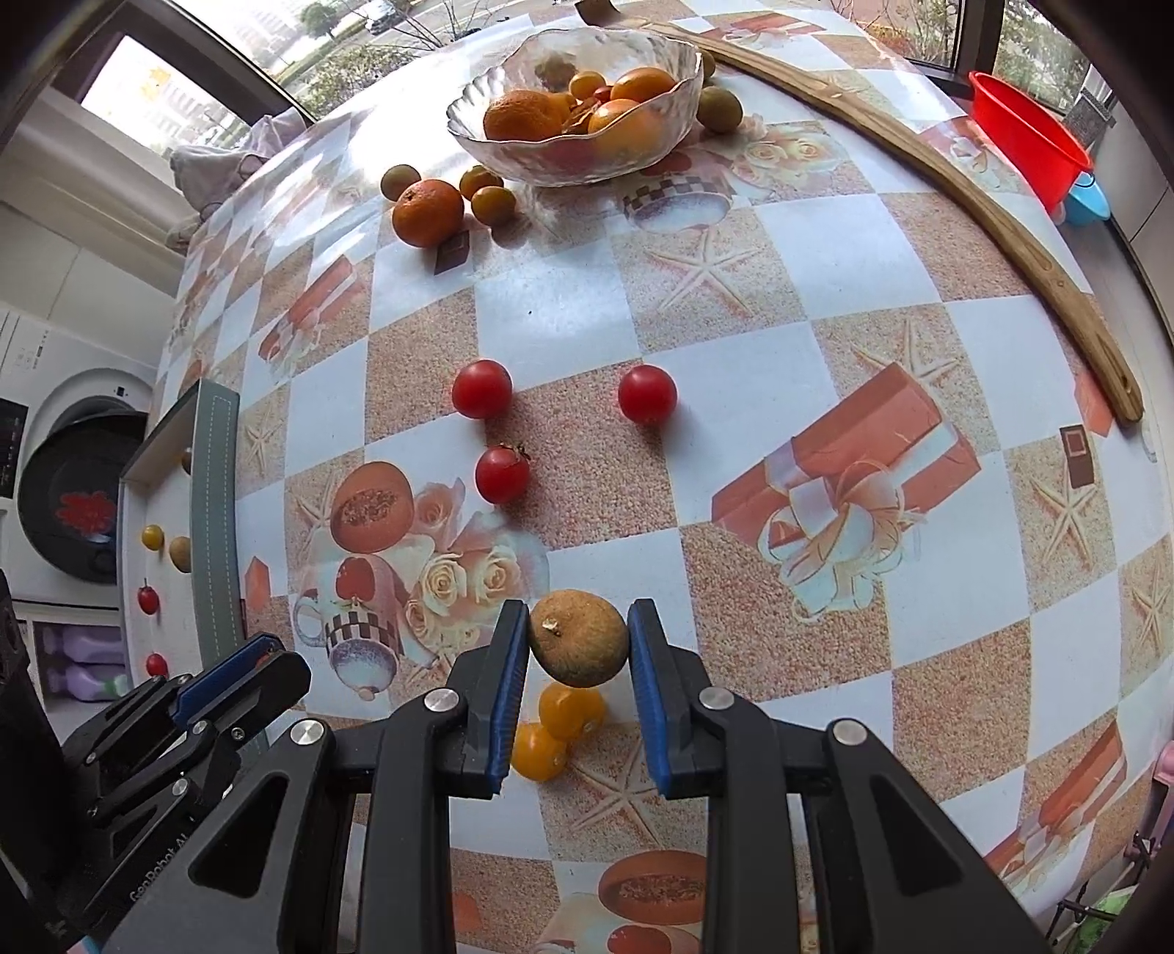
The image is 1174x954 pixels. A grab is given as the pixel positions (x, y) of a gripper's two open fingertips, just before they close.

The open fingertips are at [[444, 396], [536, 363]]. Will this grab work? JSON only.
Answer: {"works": true}

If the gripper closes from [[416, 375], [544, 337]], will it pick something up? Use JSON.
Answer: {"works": false, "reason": "slips"}

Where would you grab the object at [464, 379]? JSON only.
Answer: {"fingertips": [[456, 443], [526, 350]]}

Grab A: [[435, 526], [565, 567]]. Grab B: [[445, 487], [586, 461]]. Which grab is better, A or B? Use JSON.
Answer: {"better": "B", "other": "misses"}

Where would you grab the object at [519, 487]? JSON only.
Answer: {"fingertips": [[487, 532], [536, 423]]}

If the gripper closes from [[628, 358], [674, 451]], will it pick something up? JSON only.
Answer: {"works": true}

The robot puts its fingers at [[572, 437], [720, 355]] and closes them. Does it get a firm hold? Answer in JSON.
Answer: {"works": true}

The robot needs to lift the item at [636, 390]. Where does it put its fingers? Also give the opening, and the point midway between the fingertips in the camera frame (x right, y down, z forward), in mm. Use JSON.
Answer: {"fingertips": [[595, 425], [705, 379]], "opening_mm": 42, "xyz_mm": [26, -34, 152]}

